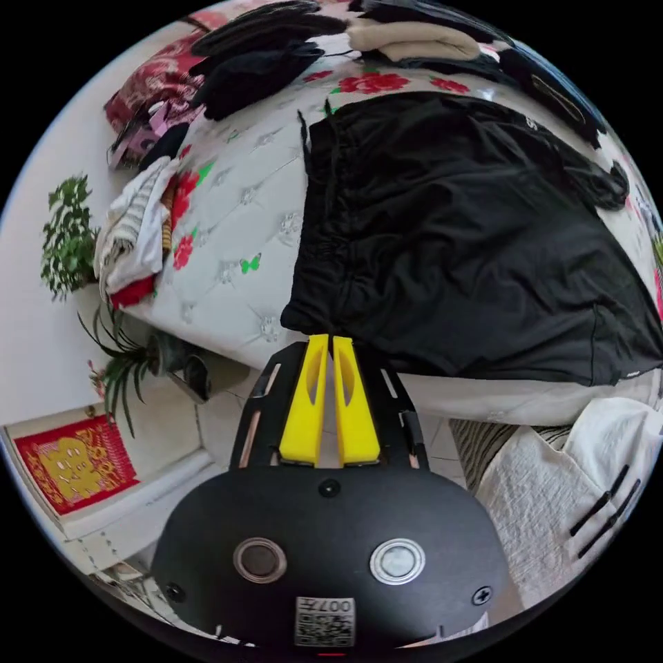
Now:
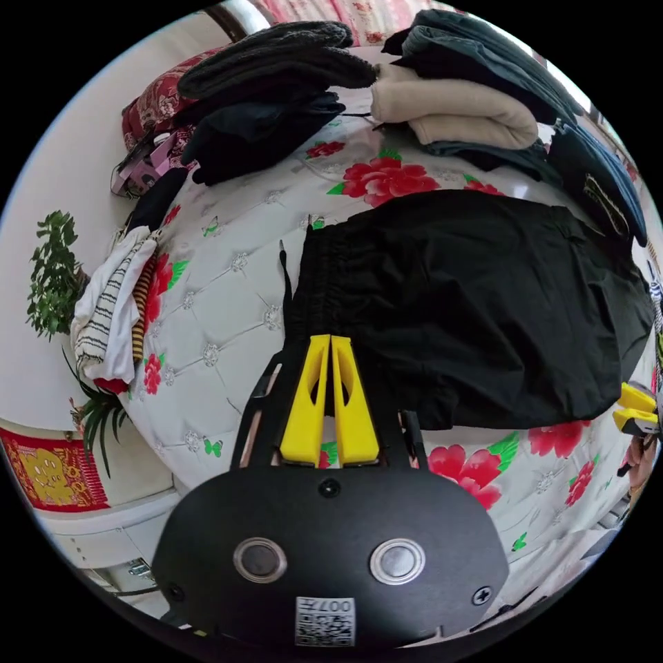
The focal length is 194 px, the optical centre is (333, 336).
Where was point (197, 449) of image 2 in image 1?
[232, 281]
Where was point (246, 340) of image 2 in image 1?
[282, 172]
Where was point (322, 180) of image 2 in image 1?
[323, 89]
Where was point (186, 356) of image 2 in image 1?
[222, 212]
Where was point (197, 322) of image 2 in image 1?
[232, 186]
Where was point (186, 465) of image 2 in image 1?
[218, 311]
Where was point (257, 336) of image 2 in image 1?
[291, 166]
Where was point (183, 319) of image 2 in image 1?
[216, 192]
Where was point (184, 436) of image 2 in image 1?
[217, 279]
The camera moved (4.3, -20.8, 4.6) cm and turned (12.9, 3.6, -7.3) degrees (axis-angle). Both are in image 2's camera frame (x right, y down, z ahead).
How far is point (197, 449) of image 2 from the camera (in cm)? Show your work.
In image 1: (232, 281)
Lens distortion: too large to triangulate
Estimated depth ≈ 21.4 cm
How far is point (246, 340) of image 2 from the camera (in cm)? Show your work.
In image 1: (282, 172)
Lens distortion: too large to triangulate
Estimated depth ≈ 23.0 cm
